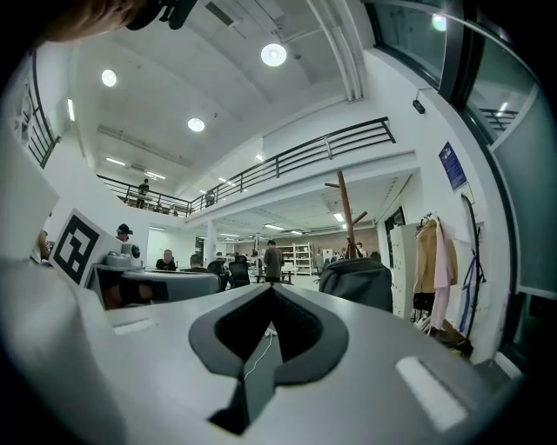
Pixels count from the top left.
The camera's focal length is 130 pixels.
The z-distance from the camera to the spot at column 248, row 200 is 10.8 feet.
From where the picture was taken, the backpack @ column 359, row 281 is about 1.4 feet away.
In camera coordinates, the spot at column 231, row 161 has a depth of 16.8 feet.
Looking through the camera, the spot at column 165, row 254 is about 7.6 feet away.
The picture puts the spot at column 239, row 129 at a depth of 13.7 feet.
